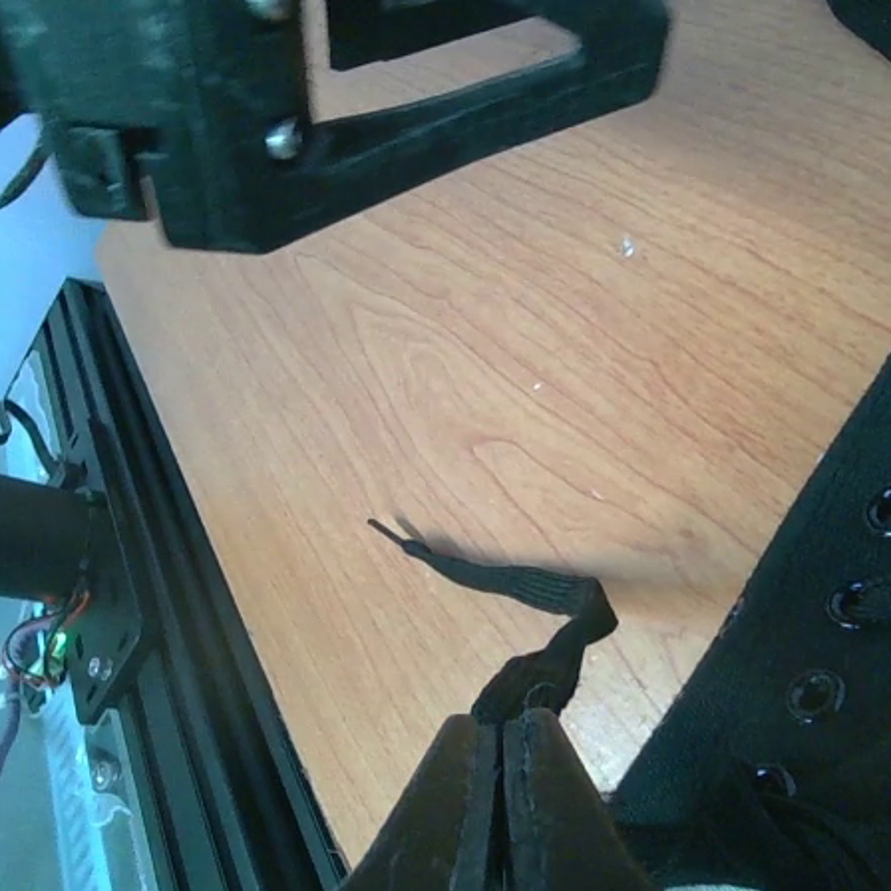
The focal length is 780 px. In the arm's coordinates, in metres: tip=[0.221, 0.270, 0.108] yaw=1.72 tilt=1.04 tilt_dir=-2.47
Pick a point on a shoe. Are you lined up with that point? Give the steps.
Shoe: pixel (890, 754)
Going straight down, the gripper lands at: (674, 765)
Error right in the image ≈ 0.034 m
Error up in the image ≈ 0.001 m
Image right, in the arm's axes = (cos(yaw), sin(yaw)) = (cos(1.72), sin(1.72)) = (-0.149, 0.989)
Image up, in the arm's axes = (-sin(yaw), cos(yaw)) = (-0.989, -0.149)
Move = error right · image right + error up · image up = 0.034 · (-0.149, 0.989) + 0.001 · (-0.989, -0.149) = (-0.006, 0.033) m
Target = tip + move = (0.221, 0.270) + (-0.006, 0.033) = (0.215, 0.303) m
Length of the move = √((-0.006)² + 0.033²) = 0.034 m
Lined up (within 0.02 m)? 0.034 ≥ 0.02, so no
